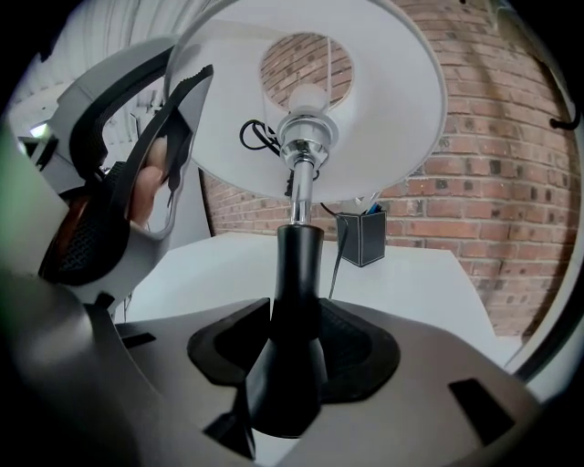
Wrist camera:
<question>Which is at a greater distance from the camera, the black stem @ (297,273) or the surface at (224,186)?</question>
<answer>The surface at (224,186).</answer>
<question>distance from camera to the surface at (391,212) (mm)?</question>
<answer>About 362 millimeters.</answer>
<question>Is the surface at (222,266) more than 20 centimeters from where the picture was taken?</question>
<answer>Yes.</answer>
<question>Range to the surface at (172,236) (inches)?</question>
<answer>About 35.0 inches.</answer>
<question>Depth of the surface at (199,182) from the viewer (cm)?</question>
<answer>About 104.4 centimeters.</answer>
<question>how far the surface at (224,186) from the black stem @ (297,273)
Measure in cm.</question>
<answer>About 103.1 centimeters.</answer>
